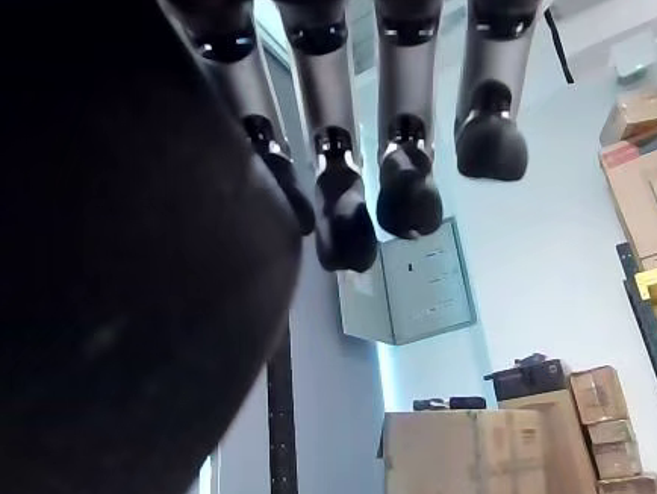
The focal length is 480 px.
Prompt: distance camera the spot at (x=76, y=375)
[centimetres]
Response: 6.5 centimetres

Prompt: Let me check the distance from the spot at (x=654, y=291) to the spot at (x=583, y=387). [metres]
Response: 0.312 metres

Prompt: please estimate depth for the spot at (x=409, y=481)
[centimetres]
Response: 117.7 centimetres

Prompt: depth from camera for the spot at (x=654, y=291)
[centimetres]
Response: 117.1 centimetres

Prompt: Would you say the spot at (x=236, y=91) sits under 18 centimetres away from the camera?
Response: Yes

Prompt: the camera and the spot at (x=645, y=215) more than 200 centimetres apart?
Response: No

